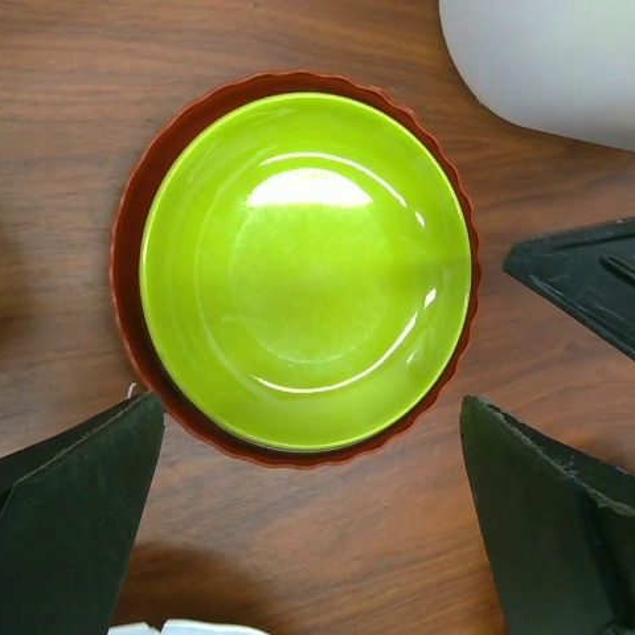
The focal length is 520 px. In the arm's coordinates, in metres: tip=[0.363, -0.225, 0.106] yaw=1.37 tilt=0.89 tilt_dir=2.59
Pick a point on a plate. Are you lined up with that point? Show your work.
Plate: at (306, 263)
Going straight down, the gripper lands at: (246, 374)
Offset right in the image ~ 0.028 m
Offset up in the image ~ 0.049 m
Image right, in the arm's axes = (cos(yaw), sin(yaw)) = (cos(1.37), sin(1.37)) = (0.199, 0.980)
Image up, in the arm's axes = (-sin(yaw), cos(yaw)) = (-0.980, 0.199)
Move = offset right * image right + offset up * image up = 0.028 * (0.199, 0.980) + 0.049 * (-0.980, 0.199) = (-0.042, 0.037) m
New position = tip + move = (0.363, -0.225) + (-0.042, 0.037) = (0.321, -0.188) m
Distance to move = sqrt((-0.042)**2 + 0.037**2) = 0.056 m
Lined up (within 0.02 m)? 0.056 >= 0.02, so no
